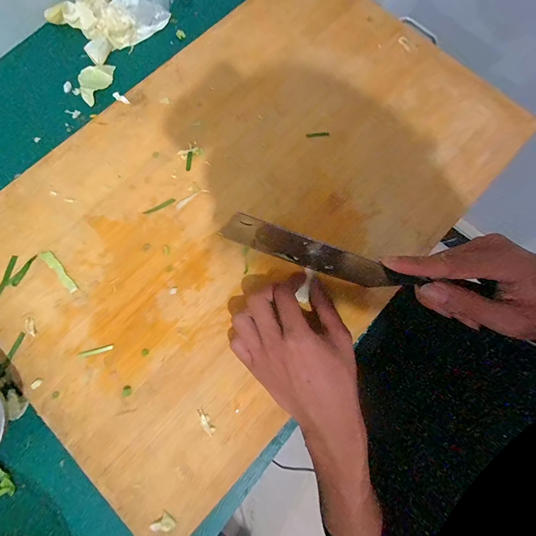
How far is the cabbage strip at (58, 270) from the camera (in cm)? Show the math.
Endpoints: (43, 252), (77, 291)
Real span ≈ 5.8 cm
Span in pixels = sqrt((77 - 43)^2 + (291 - 252)^2) = 52 px
Focal length ≈ 300 px
Depth = focal length * real span / span in pixels = 300 * 5.8 / 52 = 33.5 cm
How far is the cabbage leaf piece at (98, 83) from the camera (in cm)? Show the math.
Endpoints: (92, 65), (92, 107)
Real span ≈ 5.7 cm
Span in pixels = 107 - 65 = 42 px
Depth = focal length * real span / span in pixels = 300 * 5.7 / 42 = 40.7 cm
